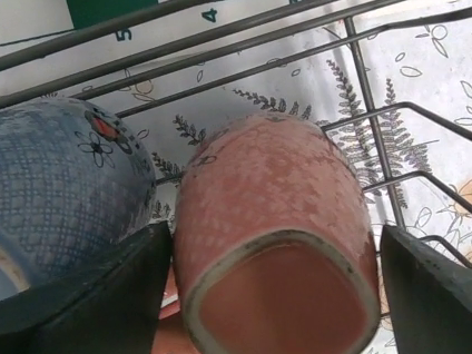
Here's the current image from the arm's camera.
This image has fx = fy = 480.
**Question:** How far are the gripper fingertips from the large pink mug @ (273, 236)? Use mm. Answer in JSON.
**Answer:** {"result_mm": 44}

